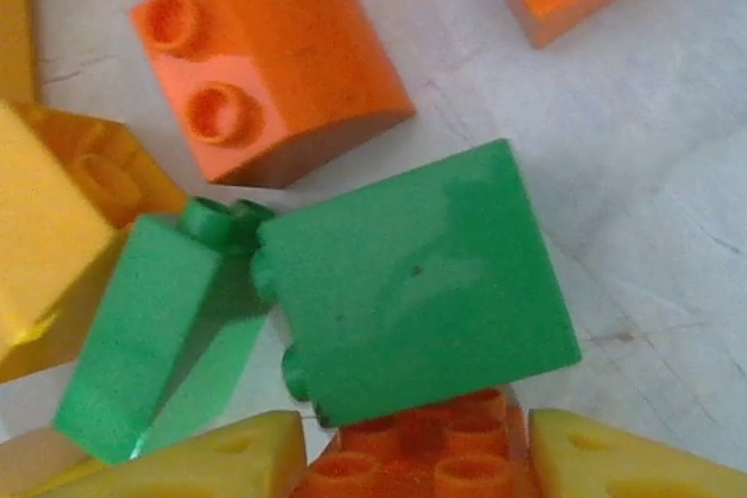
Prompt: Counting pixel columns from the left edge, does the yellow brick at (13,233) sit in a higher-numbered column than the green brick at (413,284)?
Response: no

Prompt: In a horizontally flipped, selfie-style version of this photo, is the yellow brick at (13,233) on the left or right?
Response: right

